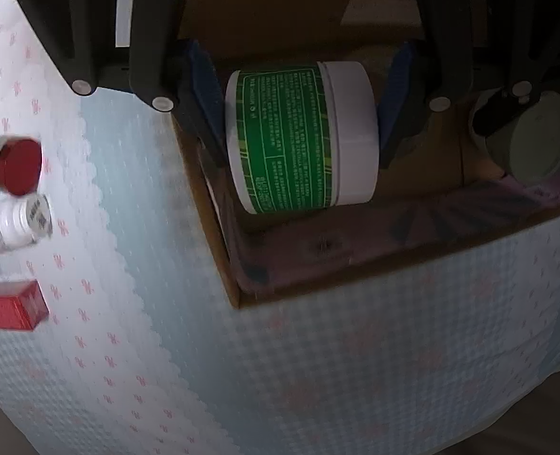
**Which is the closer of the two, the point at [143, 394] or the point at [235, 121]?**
point at [235, 121]

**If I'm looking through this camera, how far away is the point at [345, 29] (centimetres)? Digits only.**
17.9

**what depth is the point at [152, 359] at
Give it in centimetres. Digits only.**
24.9

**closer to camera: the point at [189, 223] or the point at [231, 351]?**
point at [189, 223]

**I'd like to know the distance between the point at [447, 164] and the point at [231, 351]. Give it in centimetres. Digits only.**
25.9

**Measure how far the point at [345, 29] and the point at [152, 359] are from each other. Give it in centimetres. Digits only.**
33.4

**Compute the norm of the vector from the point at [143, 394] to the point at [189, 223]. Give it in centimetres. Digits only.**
20.5

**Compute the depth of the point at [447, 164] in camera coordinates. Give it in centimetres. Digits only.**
22.3

